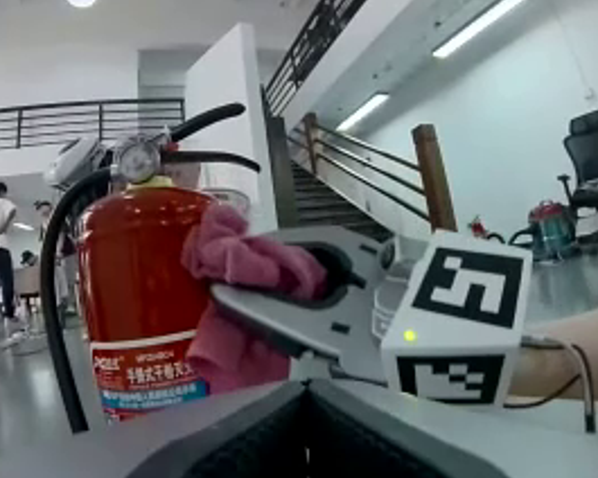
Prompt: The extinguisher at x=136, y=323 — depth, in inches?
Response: 9 in

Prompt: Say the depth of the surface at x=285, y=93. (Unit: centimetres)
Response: 558 cm

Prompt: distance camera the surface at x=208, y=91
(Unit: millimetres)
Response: 3154 mm

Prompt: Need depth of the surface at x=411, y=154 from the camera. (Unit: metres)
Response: 4.56 m

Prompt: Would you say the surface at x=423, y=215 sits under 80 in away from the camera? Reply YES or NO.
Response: NO

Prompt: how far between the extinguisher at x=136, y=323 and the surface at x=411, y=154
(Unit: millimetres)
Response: 4829 mm

